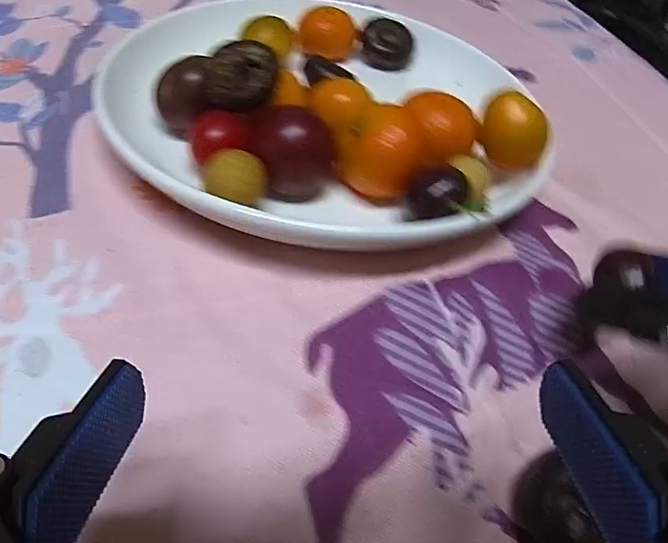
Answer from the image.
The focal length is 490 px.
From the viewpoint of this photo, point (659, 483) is 6.3 cm away.
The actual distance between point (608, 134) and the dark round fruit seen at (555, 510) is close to 29.1 cm.
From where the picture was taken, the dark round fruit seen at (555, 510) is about 12.9 cm away.
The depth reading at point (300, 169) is 20.4 cm.
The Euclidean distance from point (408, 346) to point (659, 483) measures 12.6 cm.
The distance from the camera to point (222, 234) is 20.6 cm.
